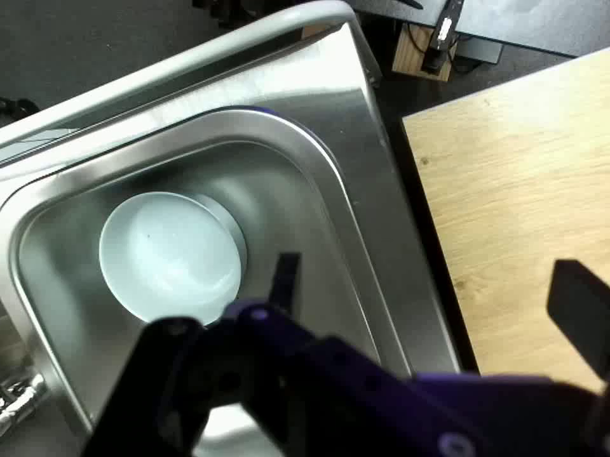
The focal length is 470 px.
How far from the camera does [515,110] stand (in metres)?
0.379

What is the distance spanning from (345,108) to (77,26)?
1.274 m

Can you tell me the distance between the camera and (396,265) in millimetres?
432

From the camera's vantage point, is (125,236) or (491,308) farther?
(125,236)

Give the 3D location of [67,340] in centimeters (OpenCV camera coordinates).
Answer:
(-28.2, 13.4, 57.1)

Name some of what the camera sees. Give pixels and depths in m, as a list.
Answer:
- bowl [169, 257]: 0.623 m
- sink [284, 191]: 0.580 m

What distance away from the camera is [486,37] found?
44.6cm

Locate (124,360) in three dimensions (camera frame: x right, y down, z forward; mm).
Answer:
(-246, 181, 651)

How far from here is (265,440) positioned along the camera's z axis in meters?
0.655

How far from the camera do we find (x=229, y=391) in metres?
0.118

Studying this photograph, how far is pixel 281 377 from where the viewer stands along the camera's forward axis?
10.0cm

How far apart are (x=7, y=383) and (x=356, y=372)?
2.138 ft

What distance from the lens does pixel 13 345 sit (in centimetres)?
59.8

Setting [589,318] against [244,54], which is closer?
[589,318]

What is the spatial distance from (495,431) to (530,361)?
404 millimetres

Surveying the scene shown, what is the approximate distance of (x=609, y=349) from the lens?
12.4 centimetres

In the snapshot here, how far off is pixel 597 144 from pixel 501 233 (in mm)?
105

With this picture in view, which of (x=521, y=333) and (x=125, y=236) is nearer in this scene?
(x=521, y=333)
